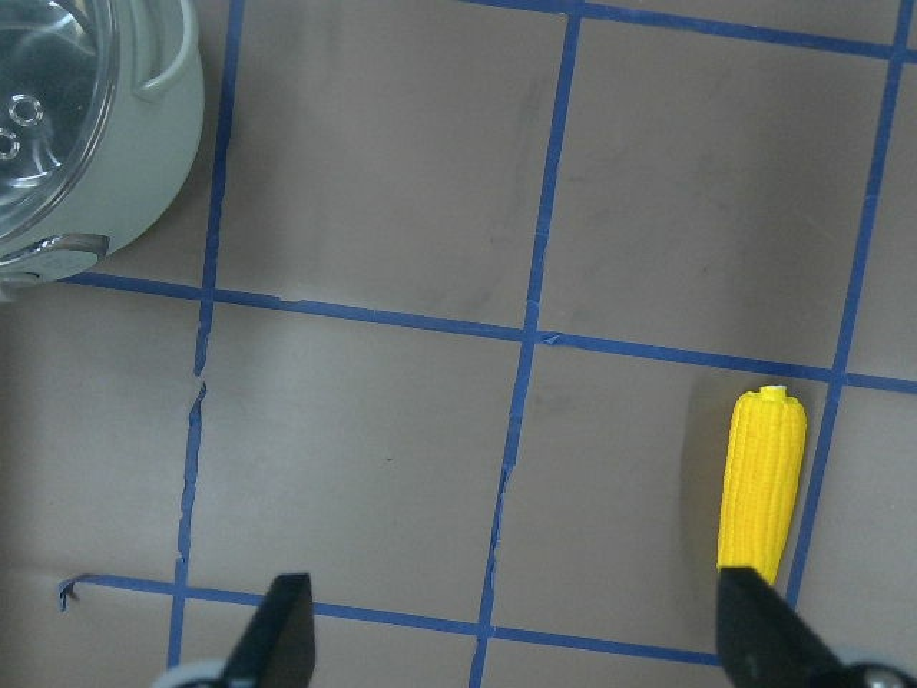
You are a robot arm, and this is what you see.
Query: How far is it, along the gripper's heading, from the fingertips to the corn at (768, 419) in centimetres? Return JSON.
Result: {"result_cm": 30.3}
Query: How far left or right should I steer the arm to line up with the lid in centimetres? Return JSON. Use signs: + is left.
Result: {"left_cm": 27.1}
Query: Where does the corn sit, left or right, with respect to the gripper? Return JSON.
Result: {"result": "right"}
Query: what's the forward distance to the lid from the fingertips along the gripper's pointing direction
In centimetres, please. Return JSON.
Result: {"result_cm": 27.9}
